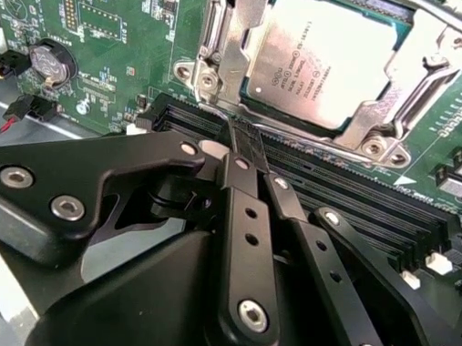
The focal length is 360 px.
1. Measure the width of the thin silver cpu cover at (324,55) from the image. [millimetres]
43 millimetres.
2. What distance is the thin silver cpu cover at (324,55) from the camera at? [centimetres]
11.8 centimetres.
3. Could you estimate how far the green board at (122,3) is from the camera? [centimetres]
14.1 centimetres.
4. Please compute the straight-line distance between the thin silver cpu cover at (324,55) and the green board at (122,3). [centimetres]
8.1 centimetres.
